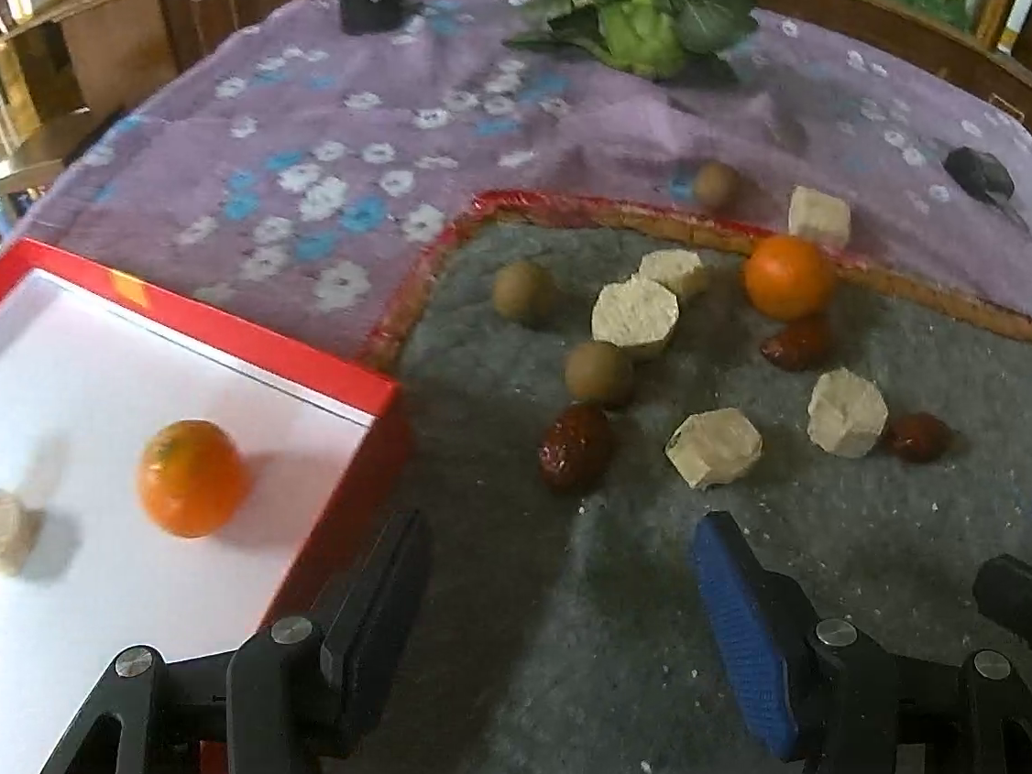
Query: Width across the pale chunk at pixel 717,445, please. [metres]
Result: approximately 0.027 metres
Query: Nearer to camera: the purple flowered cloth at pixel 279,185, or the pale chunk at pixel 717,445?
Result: the pale chunk
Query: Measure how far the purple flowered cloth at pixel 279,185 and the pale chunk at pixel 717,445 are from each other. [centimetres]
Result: approximately 24.6 centimetres
